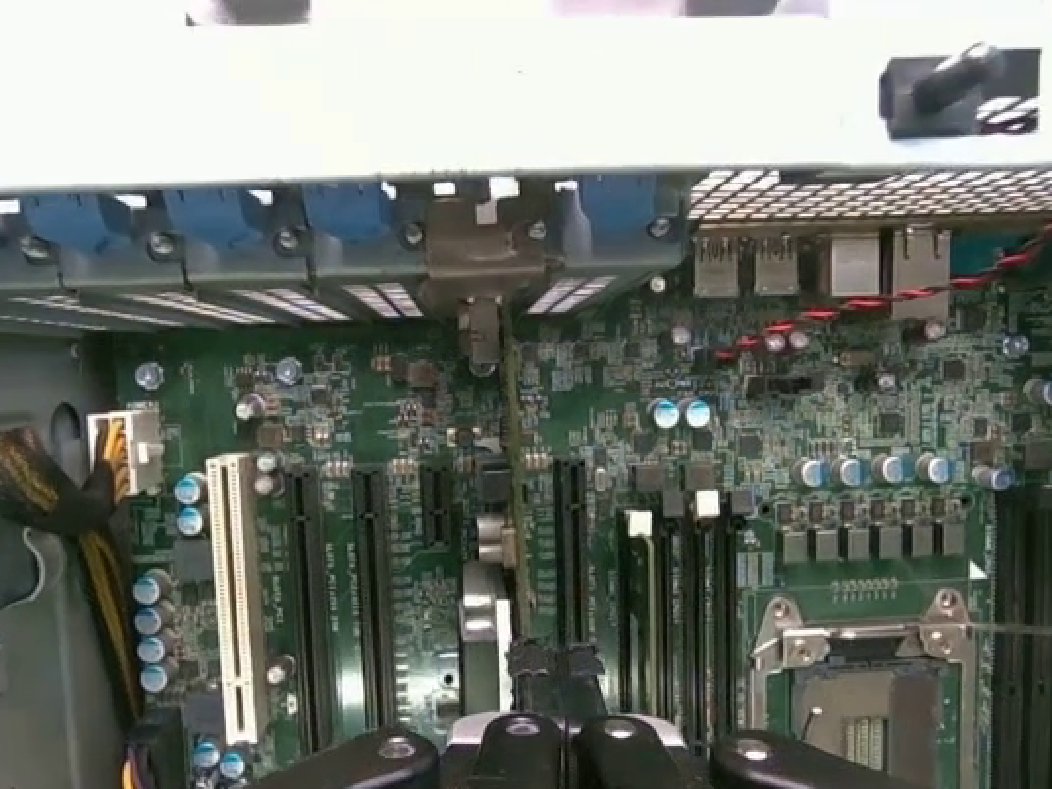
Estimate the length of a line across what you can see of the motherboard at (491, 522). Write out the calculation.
Real span: about 28.6 cm
Edges: (130, 519), (1035, 528)
Span in pixels = sqrt((1035 - 130)^2 + (528 - 519)^2) = 905 px
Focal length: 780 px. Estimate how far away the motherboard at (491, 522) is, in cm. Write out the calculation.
Distance = focal length * real span / span in pixels = 780 * 28.6 / 905 = 24.6 cm
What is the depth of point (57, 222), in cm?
11.3
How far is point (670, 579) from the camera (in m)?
0.24
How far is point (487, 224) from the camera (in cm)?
12.7
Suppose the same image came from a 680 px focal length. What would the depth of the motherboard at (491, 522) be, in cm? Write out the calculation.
Distance = focal length * real span / span in pixels = 680 * 28.6 / 905 = 21.5 cm
